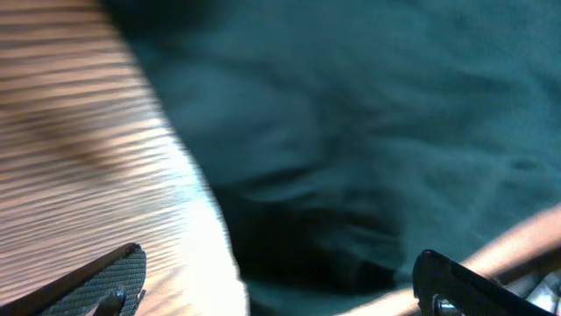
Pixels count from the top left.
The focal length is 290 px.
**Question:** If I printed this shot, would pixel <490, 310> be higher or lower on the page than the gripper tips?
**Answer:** Lower.

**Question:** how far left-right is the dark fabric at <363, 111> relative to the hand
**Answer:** Right: 3.8cm.

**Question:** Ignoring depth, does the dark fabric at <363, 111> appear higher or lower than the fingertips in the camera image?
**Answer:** Higher.

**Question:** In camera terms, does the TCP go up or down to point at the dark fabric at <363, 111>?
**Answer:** Up.

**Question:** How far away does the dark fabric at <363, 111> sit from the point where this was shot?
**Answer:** ~12.9cm.

